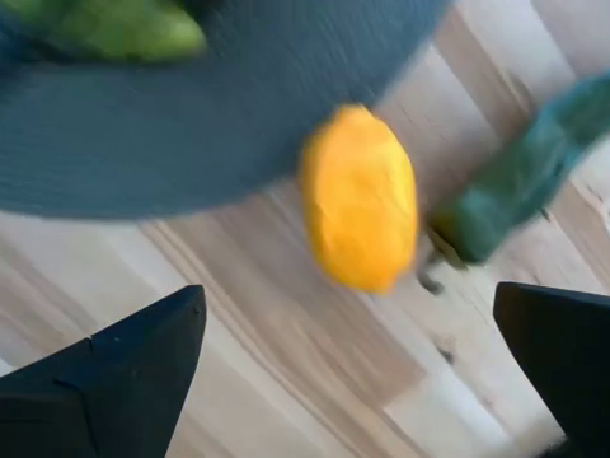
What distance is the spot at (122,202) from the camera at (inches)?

7.8 inches

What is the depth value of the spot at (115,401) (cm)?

6.7 centimetres

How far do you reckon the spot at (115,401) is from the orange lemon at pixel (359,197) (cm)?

10.9 centimetres

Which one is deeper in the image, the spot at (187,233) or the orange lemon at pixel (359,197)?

The spot at (187,233)

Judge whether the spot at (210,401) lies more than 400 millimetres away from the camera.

Nope

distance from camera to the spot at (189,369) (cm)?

9.6 centimetres

